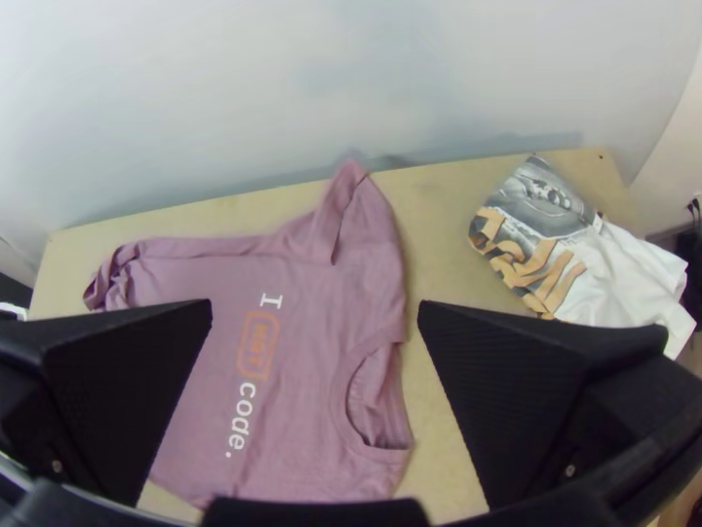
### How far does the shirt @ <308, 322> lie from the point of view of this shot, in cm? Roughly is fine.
40

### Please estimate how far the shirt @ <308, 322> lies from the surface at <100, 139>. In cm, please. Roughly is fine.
44

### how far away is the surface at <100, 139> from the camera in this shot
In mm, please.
398

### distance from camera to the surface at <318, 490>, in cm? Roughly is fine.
32

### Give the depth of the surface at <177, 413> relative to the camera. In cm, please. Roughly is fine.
38

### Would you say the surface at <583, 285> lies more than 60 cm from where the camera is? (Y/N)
N

